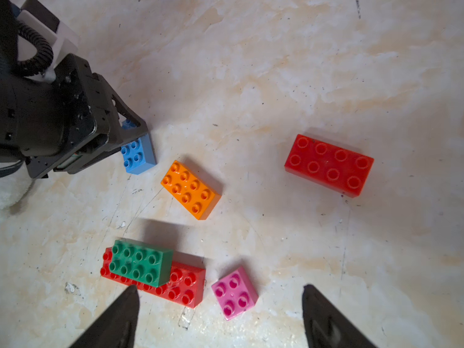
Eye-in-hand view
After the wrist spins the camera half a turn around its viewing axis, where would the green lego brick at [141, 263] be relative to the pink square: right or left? right
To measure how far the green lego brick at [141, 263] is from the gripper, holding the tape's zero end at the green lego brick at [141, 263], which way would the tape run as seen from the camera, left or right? right
